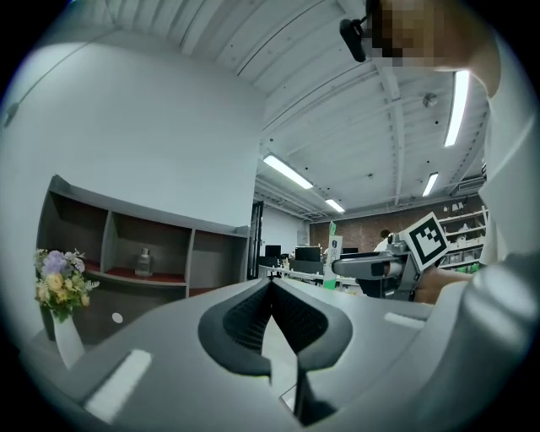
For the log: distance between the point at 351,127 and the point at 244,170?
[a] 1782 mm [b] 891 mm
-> [a] 1782 mm
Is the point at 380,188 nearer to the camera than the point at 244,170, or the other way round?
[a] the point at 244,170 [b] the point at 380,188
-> [a] the point at 244,170
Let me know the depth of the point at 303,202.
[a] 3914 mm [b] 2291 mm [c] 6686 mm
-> [a] 3914 mm
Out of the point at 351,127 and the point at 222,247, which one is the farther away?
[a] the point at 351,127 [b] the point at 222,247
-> [a] the point at 351,127
